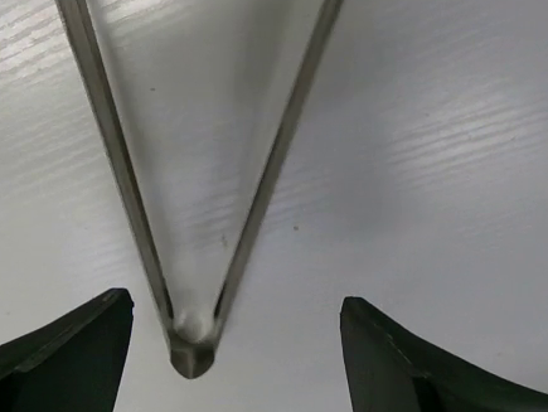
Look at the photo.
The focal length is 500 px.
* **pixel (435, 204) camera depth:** 8.9 in
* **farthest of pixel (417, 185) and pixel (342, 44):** pixel (417, 185)
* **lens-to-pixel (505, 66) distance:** 8.0 in
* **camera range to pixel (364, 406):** 4.7 in
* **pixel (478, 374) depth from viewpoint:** 3.4 in
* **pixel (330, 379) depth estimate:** 10.5 in
